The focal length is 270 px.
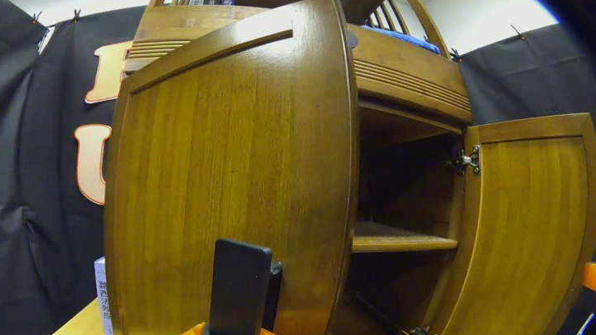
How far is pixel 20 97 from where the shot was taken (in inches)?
21.57

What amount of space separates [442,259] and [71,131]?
1.196 m

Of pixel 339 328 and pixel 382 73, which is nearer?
pixel 382 73

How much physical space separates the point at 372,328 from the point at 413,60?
666mm

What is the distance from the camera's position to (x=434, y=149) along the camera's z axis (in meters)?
0.491

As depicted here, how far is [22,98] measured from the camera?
0.557 meters

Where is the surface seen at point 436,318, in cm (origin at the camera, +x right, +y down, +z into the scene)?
(30.2, 31.1, 38.7)

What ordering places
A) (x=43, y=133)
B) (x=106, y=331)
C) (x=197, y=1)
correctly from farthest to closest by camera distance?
(x=43, y=133), (x=197, y=1), (x=106, y=331)

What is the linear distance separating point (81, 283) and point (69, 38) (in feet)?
4.108

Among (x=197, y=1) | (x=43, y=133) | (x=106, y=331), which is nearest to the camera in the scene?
(x=106, y=331)

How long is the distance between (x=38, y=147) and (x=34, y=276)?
22.44 inches

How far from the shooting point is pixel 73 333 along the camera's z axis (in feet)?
1.061

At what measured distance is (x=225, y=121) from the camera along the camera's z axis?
0.185 meters

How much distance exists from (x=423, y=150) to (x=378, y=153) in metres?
0.184

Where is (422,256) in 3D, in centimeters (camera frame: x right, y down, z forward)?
(27.9, 19.9, 49.4)

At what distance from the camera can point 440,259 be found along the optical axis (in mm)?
437

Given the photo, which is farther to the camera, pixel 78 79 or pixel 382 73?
pixel 78 79

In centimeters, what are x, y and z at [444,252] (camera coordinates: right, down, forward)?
(29.4, 16.6, 42.9)

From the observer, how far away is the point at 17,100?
53.1 centimetres

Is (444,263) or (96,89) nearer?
(444,263)

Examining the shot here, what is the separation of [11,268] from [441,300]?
124.9 cm

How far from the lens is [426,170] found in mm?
517

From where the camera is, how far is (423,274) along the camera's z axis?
47.2cm
